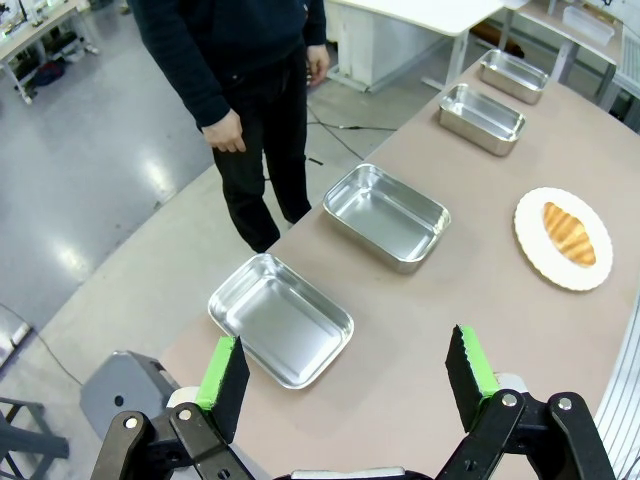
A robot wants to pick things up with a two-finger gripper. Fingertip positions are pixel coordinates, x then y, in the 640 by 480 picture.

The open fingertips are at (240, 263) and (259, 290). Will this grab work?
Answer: Yes

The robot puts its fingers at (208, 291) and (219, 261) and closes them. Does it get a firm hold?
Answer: No

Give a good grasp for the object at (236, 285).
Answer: [[285, 295], [306, 272]]

